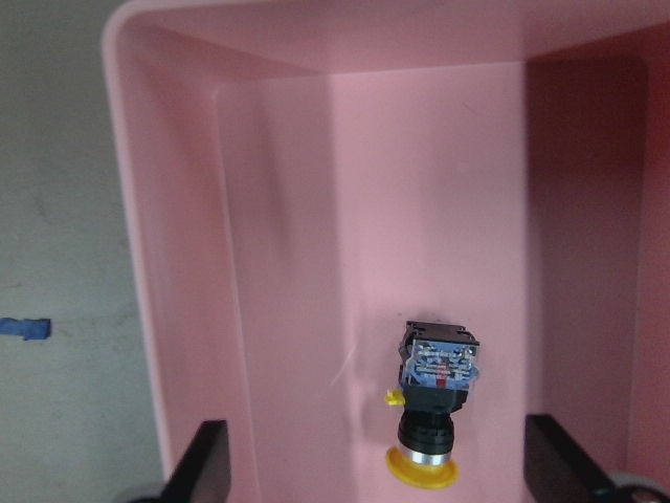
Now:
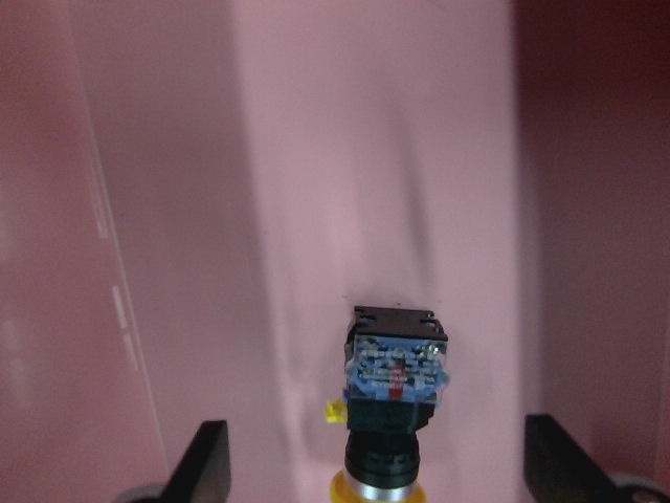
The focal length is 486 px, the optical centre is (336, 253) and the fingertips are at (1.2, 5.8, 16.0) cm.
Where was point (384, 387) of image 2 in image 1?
[433, 377]
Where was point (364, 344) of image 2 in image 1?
[420, 346]
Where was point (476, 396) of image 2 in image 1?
[494, 391]
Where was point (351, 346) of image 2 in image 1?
[406, 349]
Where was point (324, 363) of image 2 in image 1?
[381, 365]
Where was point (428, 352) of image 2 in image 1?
[465, 353]
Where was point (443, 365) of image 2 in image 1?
[475, 363]
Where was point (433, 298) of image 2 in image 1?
[464, 316]
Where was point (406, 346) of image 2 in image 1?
[450, 348]
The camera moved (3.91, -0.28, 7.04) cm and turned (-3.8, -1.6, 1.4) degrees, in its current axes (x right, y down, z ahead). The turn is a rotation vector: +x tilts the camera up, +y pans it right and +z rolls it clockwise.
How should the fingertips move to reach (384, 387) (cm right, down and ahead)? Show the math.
Match in image 1: (433, 377)
Lens distortion: small
Without the rotation = (433, 377) rotated by (3.8, 1.6, -1.4) degrees = (448, 341)
Parallax in x = 448 - 384 = 64 px
Pixels from centre = 448 - 336 = 112 px
Depth = (focal length * move right - pixels from centre * move ahead) / parallax = (486 * 3.91 - 112 * 7.04) / 64 = (1900.26 - 788.48) / 64 = 1111.78 / 64 = 17.4 cm
Right of the camera = (x - centre x) * depth / focal length = (384 - 336) * 17.4 / 486 = 1.7 cm
Down from the camera = (y - centre y) * depth / focal length = (387 - 253) * 17.4 / 486 = 4.8 cm
Offset = (right, down, depth) - fingertips = (1.7, 4.8, 17.4) - (1.2, 5.8, 16.0) = (0.5, -1.0, 1.4) cm
Between the fingers? maybe
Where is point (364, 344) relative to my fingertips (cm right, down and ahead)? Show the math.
Match in image 1: (420, 346)
Lens distortion: small
Without the rotation = (420, 346) rotated by (3.8, 1.6, -1.4) degrees = (435, 311)
Parallax in x = 435 - 364 = 71 px
Pixels from centre = 435 - 336 = 99 px
Depth = (focal length * move right - pixels from centre * move ahead) / parallax = (486 * 3.91 - 99 * 7.04) / 71 = (1900.26 - 696.96) / 71 = 1203.3 / 71 = 16.9 cm
Right of the camera = (x - centre x) * depth / focal length = (364 - 336) * 16.9 / 486 = 1.0 cm
Down from the camera = (y - centre y) * depth / focal length = (344 - 253) * 16.9 / 486 = 3.2 cm
Offset = (right, down, depth) - fingertips = (1.0, 3.2, 16.9) - (1.2, 5.8, 16.0) = (-0.2, -2.6, 0.9) cm
Between the fingers? no
